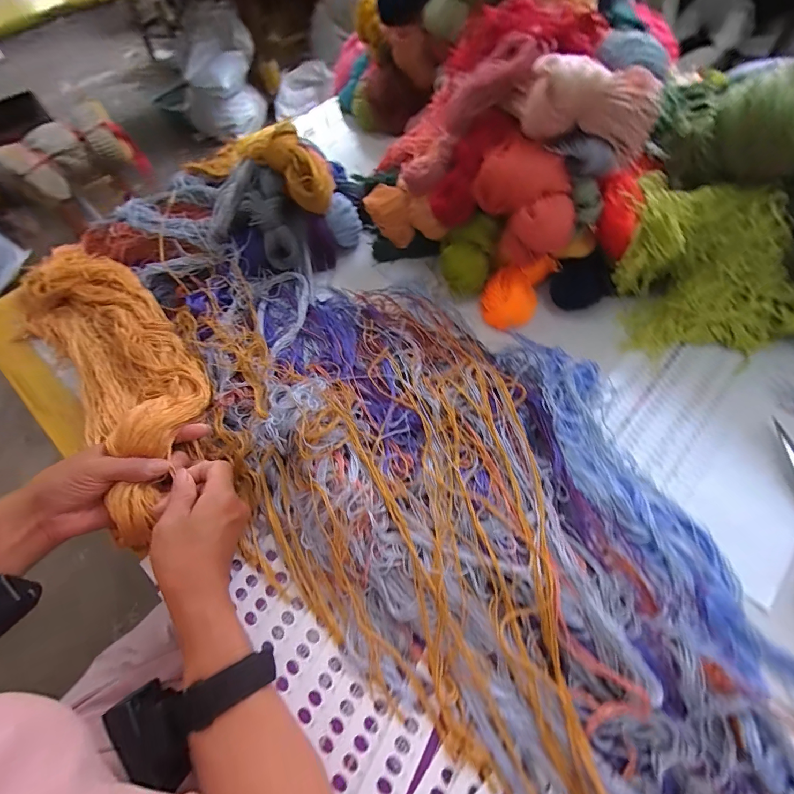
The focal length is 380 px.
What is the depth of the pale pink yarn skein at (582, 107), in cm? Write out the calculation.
Endpoints: (527, 86), (655, 122)
Physical span ≈ 13.0 cm
Apparent span = √((655 - 527)² + (122 - 86)²) = 133 px
Distance = focal length × physical span / apparent span = 380 × 13.0 / 133 = 37.1 cm
